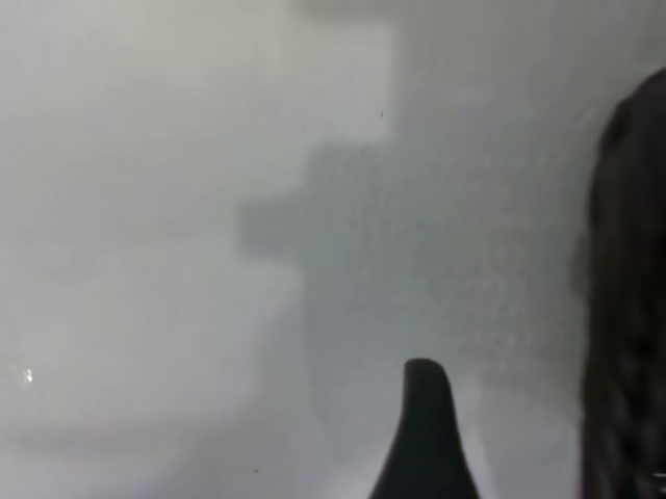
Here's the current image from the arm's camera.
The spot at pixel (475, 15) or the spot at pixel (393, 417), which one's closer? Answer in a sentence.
The spot at pixel (475, 15) is nearer.
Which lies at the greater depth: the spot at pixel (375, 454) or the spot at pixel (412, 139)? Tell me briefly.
Farther: the spot at pixel (375, 454)
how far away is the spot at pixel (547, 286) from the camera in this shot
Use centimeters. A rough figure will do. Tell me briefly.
23 cm from the camera.
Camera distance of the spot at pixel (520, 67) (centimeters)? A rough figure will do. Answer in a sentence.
The camera is 20 cm from the spot at pixel (520, 67).
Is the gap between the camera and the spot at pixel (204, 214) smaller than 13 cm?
Nope.
